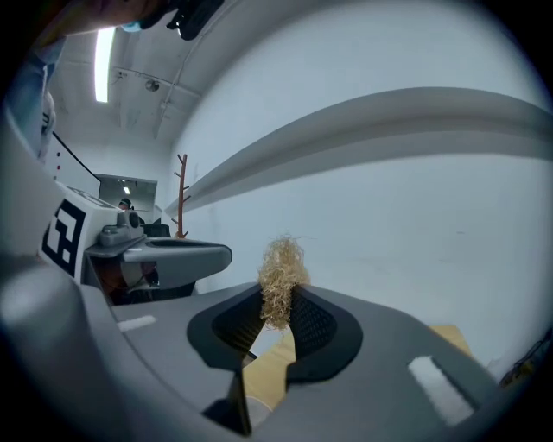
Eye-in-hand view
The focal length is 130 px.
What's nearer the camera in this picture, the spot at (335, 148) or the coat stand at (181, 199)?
The closer one is the spot at (335, 148).

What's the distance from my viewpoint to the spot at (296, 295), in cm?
Roughly 8.8 cm.

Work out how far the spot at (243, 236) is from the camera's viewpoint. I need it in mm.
774 mm or so.

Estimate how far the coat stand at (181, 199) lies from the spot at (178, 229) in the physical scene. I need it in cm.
The distance is about 22.9 cm.

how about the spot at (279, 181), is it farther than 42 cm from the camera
yep

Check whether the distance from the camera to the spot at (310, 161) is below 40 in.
yep

